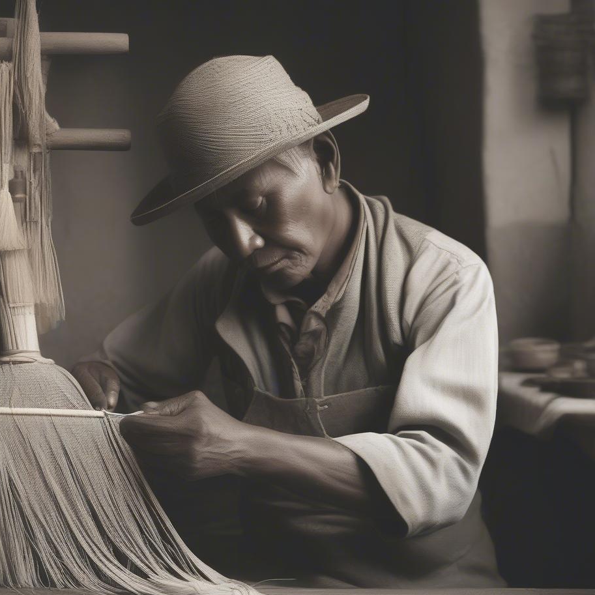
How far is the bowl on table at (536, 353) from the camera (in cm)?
140.4
